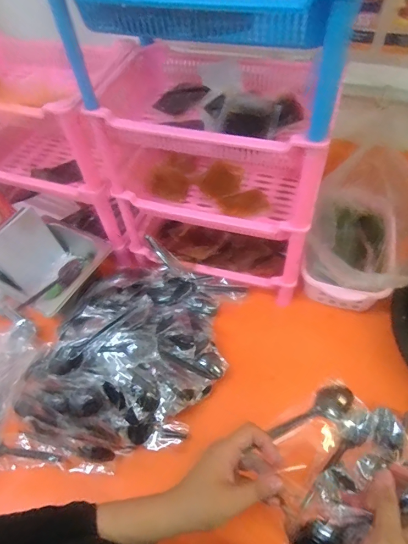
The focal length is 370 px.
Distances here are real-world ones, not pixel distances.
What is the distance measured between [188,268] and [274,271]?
0.151 m

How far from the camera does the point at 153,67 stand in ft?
1.813

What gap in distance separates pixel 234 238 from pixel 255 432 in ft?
1.183

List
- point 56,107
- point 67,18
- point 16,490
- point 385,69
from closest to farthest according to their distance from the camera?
point 67,18
point 56,107
point 16,490
point 385,69

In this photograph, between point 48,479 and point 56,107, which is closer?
point 56,107

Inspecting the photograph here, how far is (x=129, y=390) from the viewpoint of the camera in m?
0.522

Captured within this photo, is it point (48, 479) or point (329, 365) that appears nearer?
point (48, 479)

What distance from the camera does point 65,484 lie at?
50.6cm

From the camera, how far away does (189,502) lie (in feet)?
1.185

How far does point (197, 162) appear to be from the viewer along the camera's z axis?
641 mm

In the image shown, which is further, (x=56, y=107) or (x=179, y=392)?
(x=179, y=392)

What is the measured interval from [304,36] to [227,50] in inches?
9.29

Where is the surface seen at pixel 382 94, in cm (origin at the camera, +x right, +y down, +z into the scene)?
(27.9, -27.8, 58.7)

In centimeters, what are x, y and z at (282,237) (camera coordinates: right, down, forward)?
(11.4, -5.1, 54.2)

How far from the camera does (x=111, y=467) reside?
1.689 feet

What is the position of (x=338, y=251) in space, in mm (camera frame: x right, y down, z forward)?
(241, -36, 670)

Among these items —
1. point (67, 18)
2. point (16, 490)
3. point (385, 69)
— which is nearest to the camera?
point (67, 18)

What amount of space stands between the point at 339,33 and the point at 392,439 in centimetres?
49.3

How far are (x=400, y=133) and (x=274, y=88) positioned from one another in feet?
0.778

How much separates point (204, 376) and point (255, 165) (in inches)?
13.70

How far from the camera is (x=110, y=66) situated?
51.7cm

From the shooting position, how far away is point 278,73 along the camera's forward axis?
53.2 centimetres

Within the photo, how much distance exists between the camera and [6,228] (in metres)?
0.603
